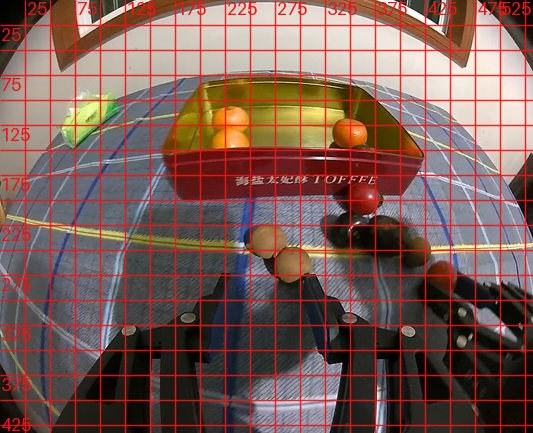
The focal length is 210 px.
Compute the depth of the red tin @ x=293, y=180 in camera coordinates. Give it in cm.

16.1 cm.

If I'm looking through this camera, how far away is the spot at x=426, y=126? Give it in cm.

30.0 cm.

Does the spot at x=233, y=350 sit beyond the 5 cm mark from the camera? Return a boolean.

True

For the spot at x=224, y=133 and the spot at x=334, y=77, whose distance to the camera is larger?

The spot at x=334, y=77.

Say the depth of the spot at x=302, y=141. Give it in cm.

22.3 cm.

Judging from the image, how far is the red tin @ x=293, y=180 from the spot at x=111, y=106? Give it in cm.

43.8 cm.

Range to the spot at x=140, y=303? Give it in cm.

12.3 cm.

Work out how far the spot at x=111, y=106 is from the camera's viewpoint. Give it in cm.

28.8 cm.

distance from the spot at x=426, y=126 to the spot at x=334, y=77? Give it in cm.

25.0 cm.

